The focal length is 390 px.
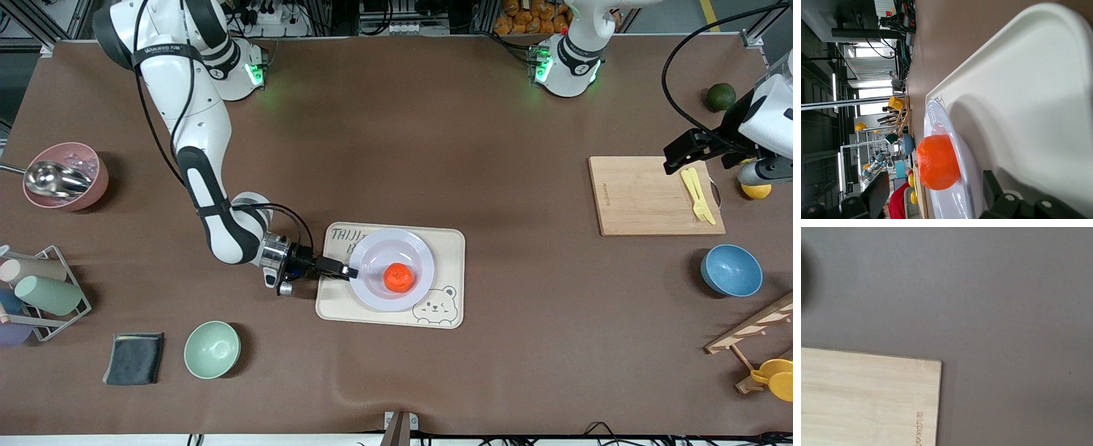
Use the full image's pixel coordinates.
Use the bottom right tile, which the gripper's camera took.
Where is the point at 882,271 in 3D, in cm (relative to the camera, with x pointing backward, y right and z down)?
(-60.7, -9.7, -9.9)

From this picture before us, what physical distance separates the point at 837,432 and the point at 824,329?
0.17 metres

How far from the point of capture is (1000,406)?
606 mm

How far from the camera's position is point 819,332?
0.63 metres

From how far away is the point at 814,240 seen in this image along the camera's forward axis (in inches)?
24.24

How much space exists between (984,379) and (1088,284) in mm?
214

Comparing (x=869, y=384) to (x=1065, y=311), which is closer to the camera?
(x=1065, y=311)

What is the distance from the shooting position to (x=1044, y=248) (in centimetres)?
57.2

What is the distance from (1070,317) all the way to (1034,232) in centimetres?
13.8

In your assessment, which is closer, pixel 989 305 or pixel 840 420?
pixel 989 305

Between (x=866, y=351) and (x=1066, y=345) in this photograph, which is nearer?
(x=1066, y=345)

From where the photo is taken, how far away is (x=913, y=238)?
59.5cm

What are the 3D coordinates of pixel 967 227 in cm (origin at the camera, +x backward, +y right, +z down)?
(-58.3, 3.1, -16.1)

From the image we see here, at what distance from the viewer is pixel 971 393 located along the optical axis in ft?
2.00

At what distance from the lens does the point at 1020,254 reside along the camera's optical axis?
0.58 metres

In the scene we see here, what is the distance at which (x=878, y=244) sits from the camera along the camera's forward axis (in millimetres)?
603

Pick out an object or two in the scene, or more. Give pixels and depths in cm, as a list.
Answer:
- bench (1055, 330): 58.3 cm
- cutting board (855, 422): 62.7 cm

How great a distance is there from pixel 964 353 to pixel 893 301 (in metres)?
0.14
